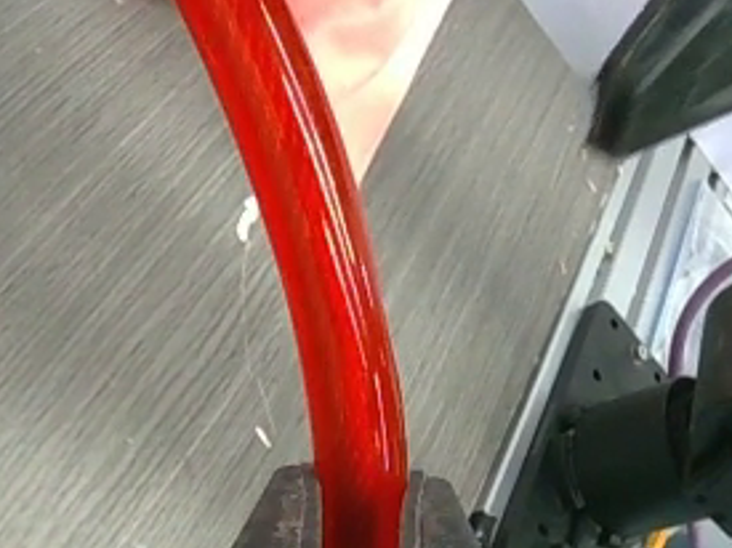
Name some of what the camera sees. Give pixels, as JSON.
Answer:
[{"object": "red cable", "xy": [288, 160]}]

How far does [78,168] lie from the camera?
0.360 m

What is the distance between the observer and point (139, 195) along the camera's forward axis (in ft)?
1.224

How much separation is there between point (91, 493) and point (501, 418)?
0.207 metres

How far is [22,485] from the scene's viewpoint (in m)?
0.302

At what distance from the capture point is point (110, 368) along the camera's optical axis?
0.338 metres

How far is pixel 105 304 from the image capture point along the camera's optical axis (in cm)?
34.6

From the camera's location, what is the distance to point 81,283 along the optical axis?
34.3 cm

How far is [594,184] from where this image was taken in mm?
600

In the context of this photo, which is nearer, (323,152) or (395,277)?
(323,152)

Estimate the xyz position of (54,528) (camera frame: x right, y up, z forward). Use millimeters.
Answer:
(-92, -75, 304)

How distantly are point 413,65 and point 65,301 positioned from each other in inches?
9.22

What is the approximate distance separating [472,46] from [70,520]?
35.1cm

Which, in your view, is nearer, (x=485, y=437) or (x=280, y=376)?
(x=280, y=376)

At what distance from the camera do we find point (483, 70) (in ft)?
1.846

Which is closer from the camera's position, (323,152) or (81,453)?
(323,152)

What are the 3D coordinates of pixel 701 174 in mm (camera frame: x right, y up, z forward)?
(223, 65, 703)

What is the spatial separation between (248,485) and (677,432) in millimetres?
181
